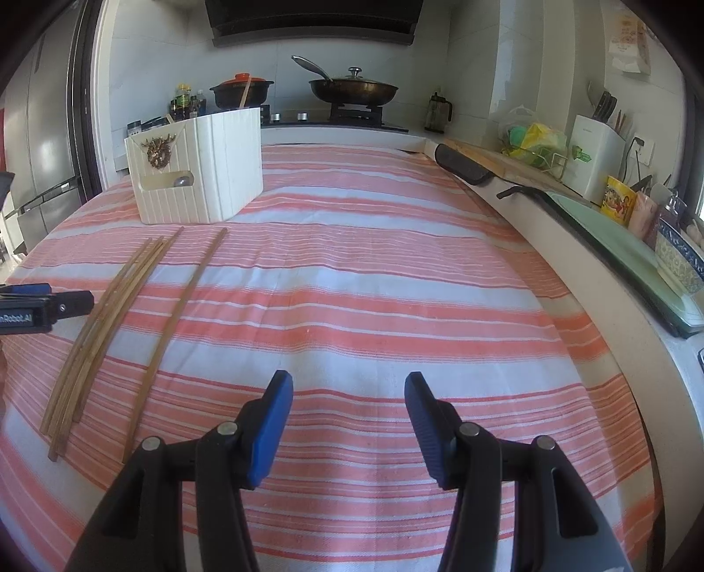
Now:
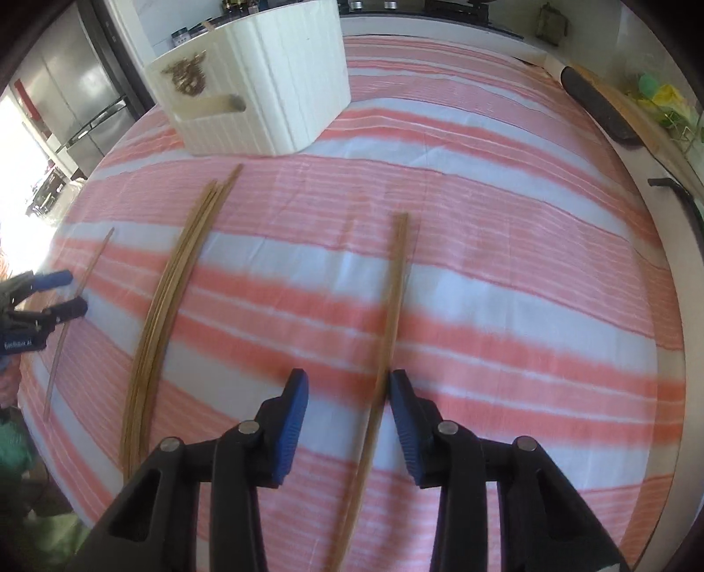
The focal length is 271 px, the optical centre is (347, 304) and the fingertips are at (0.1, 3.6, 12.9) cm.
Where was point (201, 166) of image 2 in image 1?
[151, 229]
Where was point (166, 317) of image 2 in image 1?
[117, 315]
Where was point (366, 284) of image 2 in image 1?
[269, 282]
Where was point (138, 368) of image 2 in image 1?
[86, 349]
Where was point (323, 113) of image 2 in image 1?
[243, 195]
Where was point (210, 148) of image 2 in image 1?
[159, 217]
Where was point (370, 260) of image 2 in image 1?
[272, 270]
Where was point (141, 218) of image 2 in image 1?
[99, 261]
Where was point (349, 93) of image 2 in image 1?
[262, 185]
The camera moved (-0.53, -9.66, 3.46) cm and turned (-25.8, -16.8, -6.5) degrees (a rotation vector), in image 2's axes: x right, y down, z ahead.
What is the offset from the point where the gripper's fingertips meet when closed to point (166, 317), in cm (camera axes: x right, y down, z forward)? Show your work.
In image 1: (117, 315)
Lens distortion: large, but it mostly cancels out here
With the camera's turn undone = (117, 315) rotated by (25.8, 16.8, 6.5) degrees = (222, 175)
Shift in y = 175 - 317 = -142 px
Pixels from centre = 175 - 304 = -129 px
Depth = (focal length × move down - pixels from centre × move ahead) / shift = (271 × (-9.66) - (-129) × 3.46) / (-142) = (-2617.86 - (-446.34)) / (-142) = -2171.52 / (-142) = 15.3 cm
Right of the camera ≈ -12.2 cm
Down from the camera ≈ 0.9 cm
Offset = (right, down, depth) - fingertips = (-12.2, 0.9, 15.3) - (0.1, 3.6, 12.9) = (-12.3, -2.7, 2.4) cm
Is that point where the fingertips would close? no
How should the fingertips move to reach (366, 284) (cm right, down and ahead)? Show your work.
In image 1: (269, 282)
Lens distortion: small
With the camera's turn undone = (269, 282) rotated by (25.8, 16.8, 6.5) degrees = (357, 143)
Shift in y = 143 - 284 = -141 px
Pixels from centre = 143 - 304 = -161 px
Depth = (focal length × move down - pixels from centre × move ahead) / shift = (271 × (-9.66) - (-161) × 3.46) / (-141) = (-2617.86 - (-557.06)) / (-141) = -2060.8 / (-141) = 14.6 cm
Right of the camera = (x - centre x) × depth / focal length = (366 - 347) × 14.6 / 271 = 1.0 cm
Down from the camera = (y - centre y) × depth / focal length = (284 - 304) × 14.6 / 271 = -1.1 cm
Offset = (right, down, depth) - fingertips = (1.0, -1.1, 14.6) - (0.1, 3.6, 12.9) = (0.9, -4.7, 1.7) cm
Is that point where the fingertips would close? no
